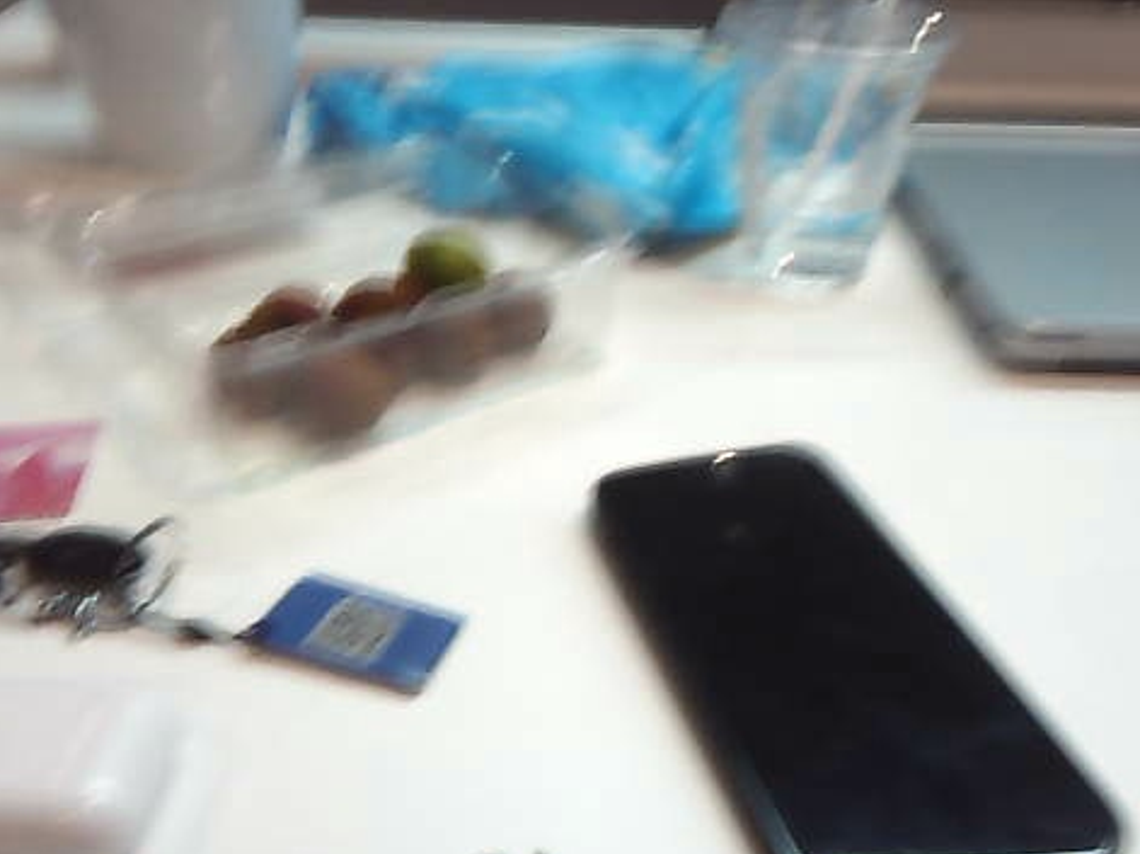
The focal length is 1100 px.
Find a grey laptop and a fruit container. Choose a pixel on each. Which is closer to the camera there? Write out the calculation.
Grey laptop: pixel (1092, 247), depth ≈ 48.6 cm
Fruit container: pixel (265, 352), depth ≈ 31.6 cm
Depths: 31.6 < 48.6
Answer: fruit container
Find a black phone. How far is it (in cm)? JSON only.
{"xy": [904, 792], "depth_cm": 25.0}
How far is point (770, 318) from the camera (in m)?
0.46
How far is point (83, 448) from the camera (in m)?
0.37
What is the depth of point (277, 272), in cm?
48.2
